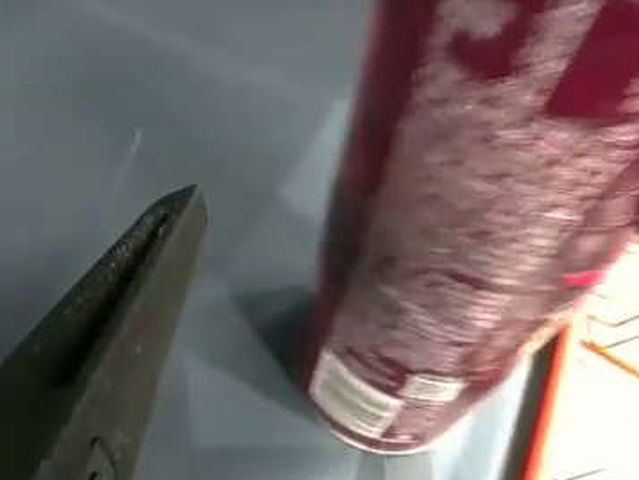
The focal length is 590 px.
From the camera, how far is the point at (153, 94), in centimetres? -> Around 25.7 centimetres.
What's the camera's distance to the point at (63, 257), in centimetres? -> The depth is 20.4 centimetres.
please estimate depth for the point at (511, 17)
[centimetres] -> About 6.9 centimetres from the camera.
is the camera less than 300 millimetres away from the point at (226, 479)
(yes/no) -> Yes.
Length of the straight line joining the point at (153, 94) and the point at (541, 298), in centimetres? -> The distance is about 20.2 centimetres.
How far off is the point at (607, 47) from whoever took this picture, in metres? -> The point at (607, 47) sits about 0.065 metres away.
